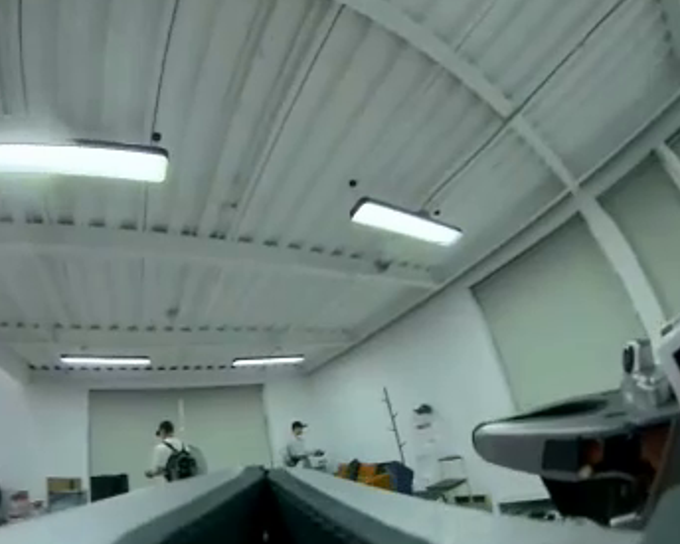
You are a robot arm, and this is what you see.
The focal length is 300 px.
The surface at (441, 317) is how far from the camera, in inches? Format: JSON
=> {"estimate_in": 160.6}
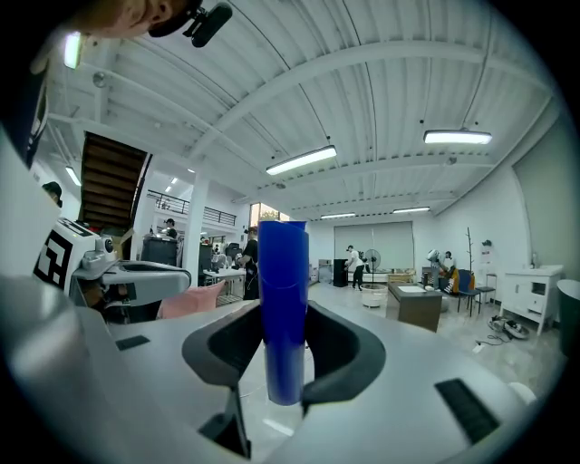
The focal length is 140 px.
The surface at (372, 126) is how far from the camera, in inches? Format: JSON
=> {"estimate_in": 55.8}
